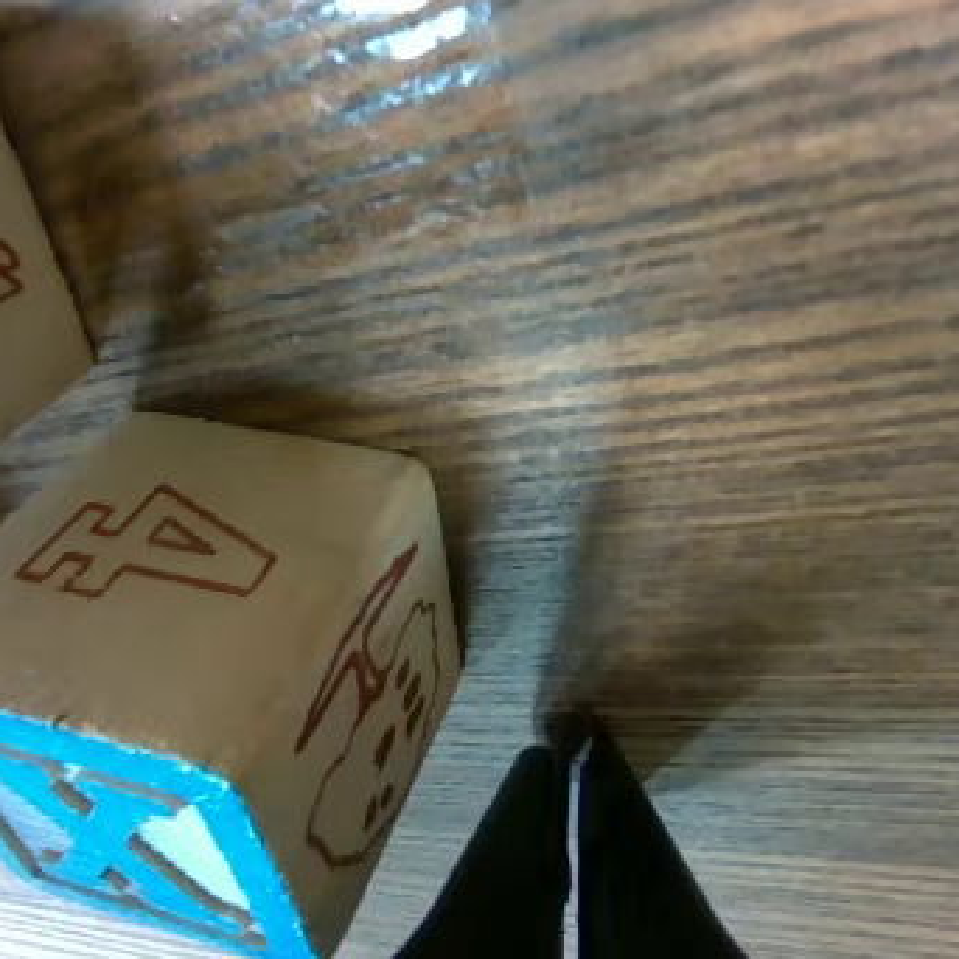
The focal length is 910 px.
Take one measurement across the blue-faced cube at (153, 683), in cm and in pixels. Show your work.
Physical size ≈ 4.1 cm
Edge pixels: (59, 893), (266, 433)
Apparent size = √((266 − 59)² + (893 − 433)²) = 504 px
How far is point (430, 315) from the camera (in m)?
0.066
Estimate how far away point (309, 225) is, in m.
0.064
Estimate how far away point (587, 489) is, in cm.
7.2
